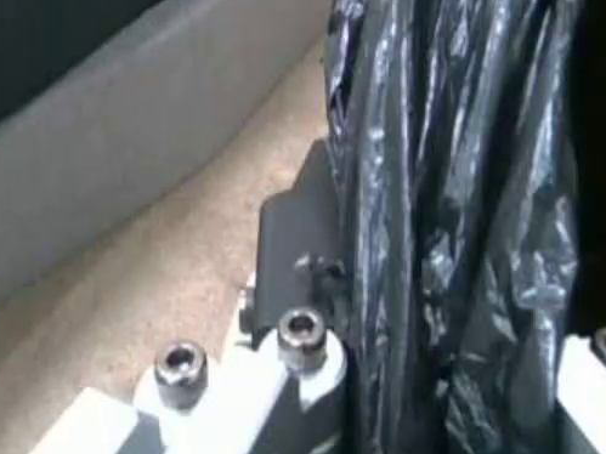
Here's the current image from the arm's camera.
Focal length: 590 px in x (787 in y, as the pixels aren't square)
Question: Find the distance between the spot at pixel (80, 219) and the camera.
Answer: 66.1 centimeters

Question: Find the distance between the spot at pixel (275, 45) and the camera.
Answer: 82.9 centimeters

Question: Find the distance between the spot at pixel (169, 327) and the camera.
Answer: 59.4 centimeters

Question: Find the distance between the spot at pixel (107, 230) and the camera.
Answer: 69.3 centimeters

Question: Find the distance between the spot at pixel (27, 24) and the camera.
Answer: 53.0 centimeters

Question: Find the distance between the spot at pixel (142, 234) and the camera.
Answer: 68.6 centimeters

